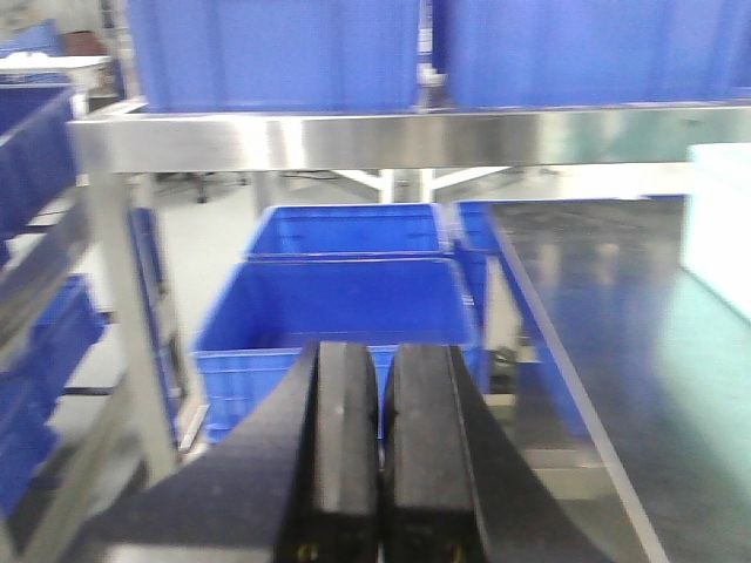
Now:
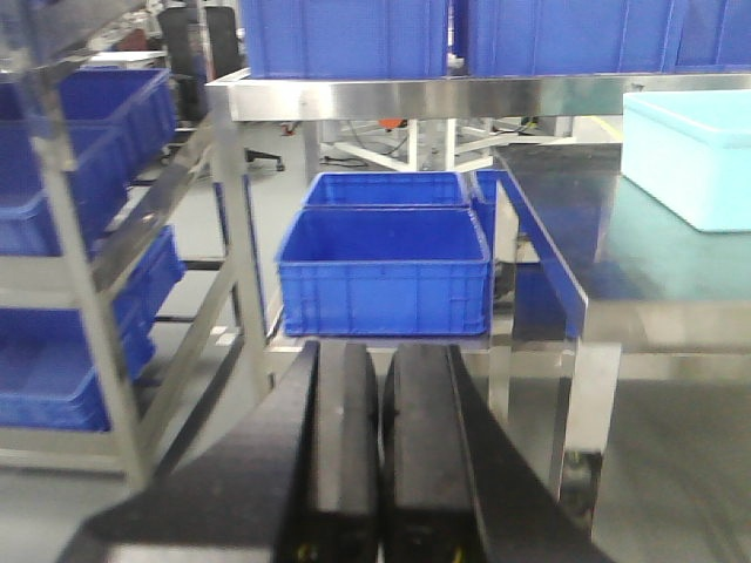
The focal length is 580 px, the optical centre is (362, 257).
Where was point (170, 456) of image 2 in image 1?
out of view
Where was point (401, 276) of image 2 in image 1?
hidden
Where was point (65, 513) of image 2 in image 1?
out of view
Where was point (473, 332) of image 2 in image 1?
hidden
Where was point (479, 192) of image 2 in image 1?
[462, 232]
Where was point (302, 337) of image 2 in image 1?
hidden
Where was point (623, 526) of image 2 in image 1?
out of view
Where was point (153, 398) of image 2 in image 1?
[46, 514]
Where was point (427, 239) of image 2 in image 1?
[398, 297]
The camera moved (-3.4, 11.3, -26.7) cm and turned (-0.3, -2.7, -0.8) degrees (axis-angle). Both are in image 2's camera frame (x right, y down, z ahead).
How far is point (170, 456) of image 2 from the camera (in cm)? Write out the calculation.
Same point in image 1: out of view, so can't triangulate
Depth ≈ 135.9 cm
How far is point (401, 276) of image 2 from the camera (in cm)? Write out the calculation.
Same point in image 1: hidden, so can't triangulate
Depth ≈ 108.1 cm
